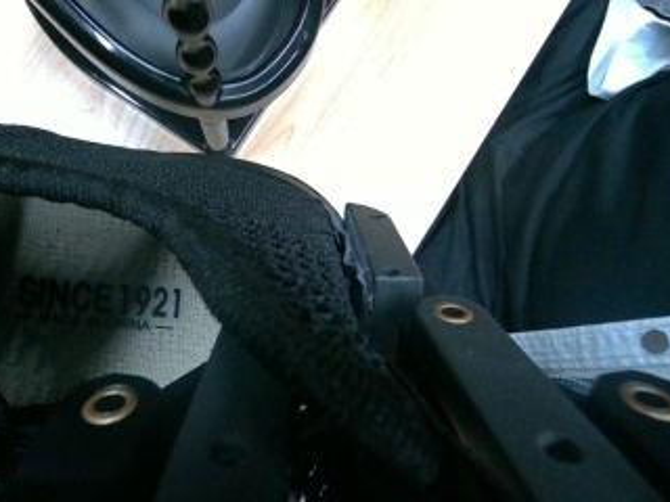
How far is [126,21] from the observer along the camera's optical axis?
190 millimetres

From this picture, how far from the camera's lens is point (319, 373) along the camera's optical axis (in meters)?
0.064

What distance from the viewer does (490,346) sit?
0.244 feet

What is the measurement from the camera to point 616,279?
1.147 feet

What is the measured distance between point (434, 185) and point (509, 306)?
134 mm

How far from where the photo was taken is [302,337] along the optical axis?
2.63 inches

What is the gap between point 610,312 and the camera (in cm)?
34.6

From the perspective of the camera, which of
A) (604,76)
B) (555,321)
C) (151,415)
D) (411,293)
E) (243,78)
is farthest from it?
(604,76)

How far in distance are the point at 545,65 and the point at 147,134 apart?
37.8 cm

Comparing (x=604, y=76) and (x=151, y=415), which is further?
(x=604, y=76)

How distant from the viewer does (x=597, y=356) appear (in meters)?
0.344

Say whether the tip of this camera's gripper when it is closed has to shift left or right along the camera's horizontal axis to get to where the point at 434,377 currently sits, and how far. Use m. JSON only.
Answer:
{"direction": "right", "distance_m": 0.020}

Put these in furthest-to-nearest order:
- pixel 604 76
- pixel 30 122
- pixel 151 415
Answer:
pixel 604 76 > pixel 30 122 > pixel 151 415

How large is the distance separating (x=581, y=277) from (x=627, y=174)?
89mm

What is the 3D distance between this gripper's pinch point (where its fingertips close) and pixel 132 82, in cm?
14.1

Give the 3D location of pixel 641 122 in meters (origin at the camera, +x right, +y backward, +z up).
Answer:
(0.248, -0.387, 0.104)

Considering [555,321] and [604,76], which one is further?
[604,76]

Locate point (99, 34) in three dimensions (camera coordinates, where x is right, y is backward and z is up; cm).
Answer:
(-9.9, -18.3, 9.1)

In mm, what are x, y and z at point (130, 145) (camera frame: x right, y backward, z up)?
(-142, -305, 73)

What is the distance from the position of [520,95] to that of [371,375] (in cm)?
45.3

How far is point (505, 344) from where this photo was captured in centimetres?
7.5

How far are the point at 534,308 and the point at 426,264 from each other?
0.096 meters

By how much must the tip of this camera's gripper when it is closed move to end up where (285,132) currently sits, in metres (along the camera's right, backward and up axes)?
(-0.032, -0.218, 0.081)

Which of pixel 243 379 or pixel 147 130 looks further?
pixel 147 130

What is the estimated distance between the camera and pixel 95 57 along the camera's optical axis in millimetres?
187

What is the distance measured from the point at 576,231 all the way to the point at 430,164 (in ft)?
0.442

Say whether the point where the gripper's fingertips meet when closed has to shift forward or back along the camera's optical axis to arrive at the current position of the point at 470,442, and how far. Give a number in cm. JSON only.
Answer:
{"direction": "back", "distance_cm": 4.6}
